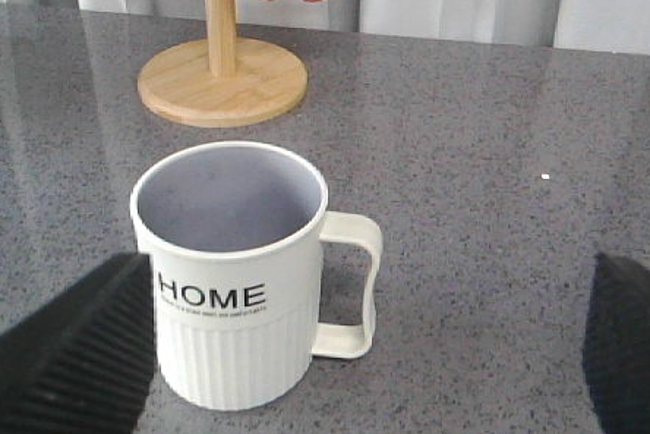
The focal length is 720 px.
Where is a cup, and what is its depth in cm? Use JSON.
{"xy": [232, 216], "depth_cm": 36.3}
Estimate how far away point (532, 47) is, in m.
0.675
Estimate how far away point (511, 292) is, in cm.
40.6
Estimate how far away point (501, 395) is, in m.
0.349
